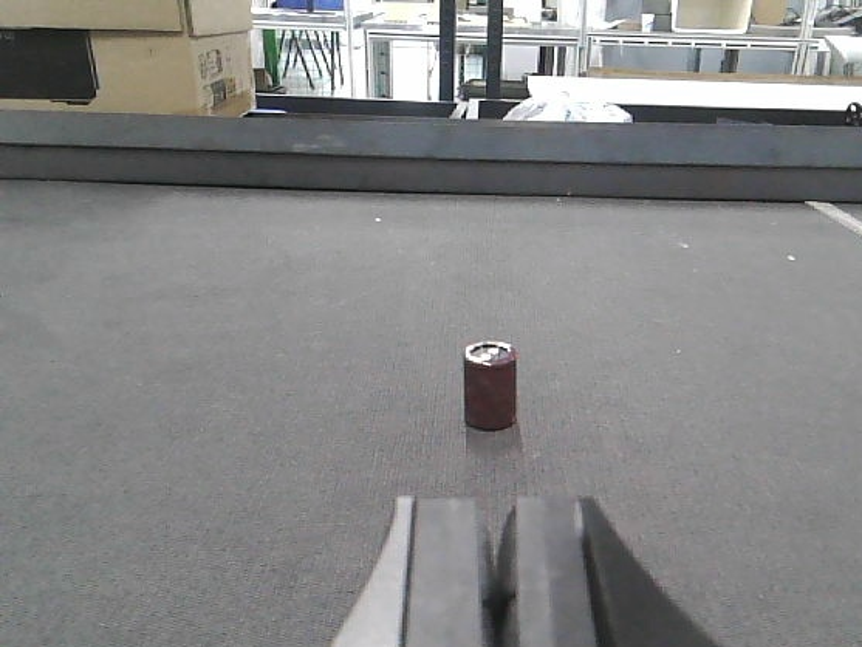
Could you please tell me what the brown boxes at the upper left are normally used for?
Packing, storing or shipping goods.
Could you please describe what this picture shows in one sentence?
A small dark red cylinder with a silvery rim stands on a wide dark grey surface in front of a gripper, with cardboard boxes and cluttered metal-framed workbenches in the background.
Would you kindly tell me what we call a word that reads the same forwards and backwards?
A palindrome.
will need to grip the cylindrical capacitor @ 488,386, how wide is it
Measure in centimeters. Round it.
3 centimeters.
Along whichever side is longest, how long is the cylindrical capacitor @ 488,386? Measure in centimeters. Round it.
5 centimeters.
